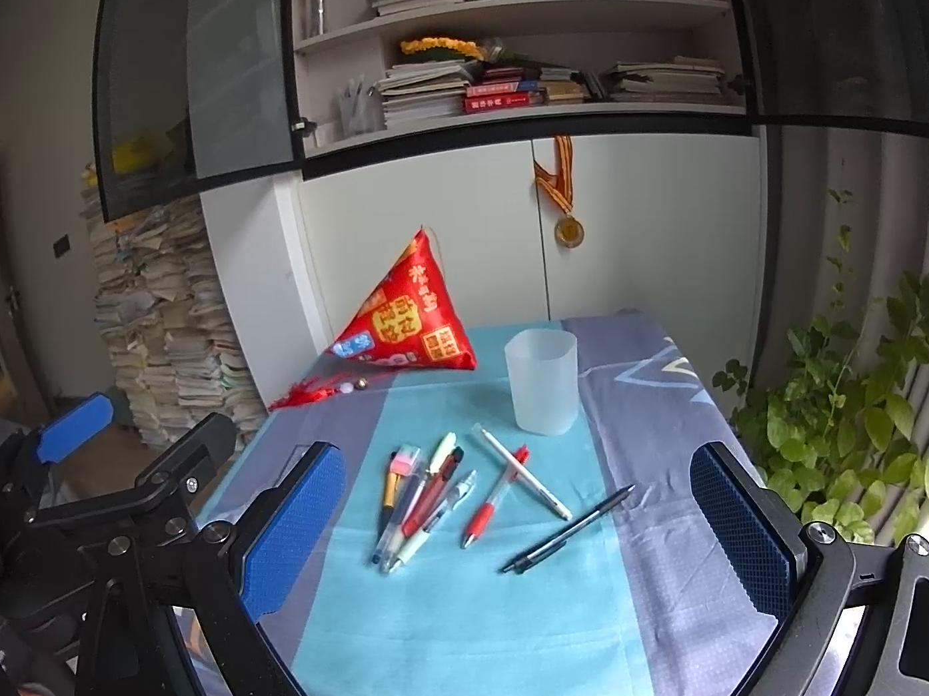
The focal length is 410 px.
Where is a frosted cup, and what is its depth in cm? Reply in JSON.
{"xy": [554, 369], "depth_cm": 40.0}
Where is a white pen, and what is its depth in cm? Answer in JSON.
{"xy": [528, 478], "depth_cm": 36.2}
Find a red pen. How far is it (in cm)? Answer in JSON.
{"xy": [431, 493], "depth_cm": 35.8}
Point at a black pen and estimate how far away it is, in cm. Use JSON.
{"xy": [557, 541], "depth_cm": 29.6}
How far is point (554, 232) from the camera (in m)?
0.841
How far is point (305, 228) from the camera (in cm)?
82.5
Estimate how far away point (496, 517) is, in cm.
33.4
